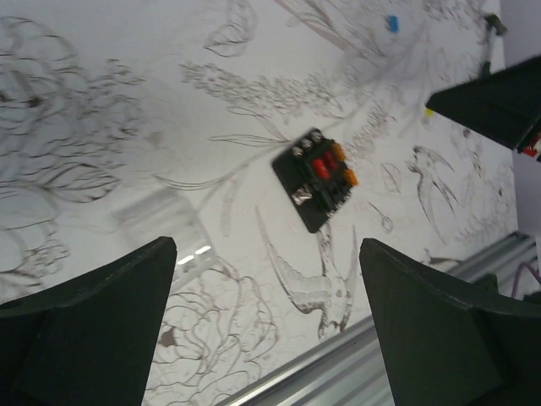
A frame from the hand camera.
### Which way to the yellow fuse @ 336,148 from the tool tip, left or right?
right

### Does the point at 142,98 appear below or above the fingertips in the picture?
above

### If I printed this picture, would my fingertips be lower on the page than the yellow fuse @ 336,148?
yes

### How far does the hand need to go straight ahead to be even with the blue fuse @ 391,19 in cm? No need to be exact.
36

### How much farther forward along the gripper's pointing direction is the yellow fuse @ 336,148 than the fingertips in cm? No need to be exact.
16

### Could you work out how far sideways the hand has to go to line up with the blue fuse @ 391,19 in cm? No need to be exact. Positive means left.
-16

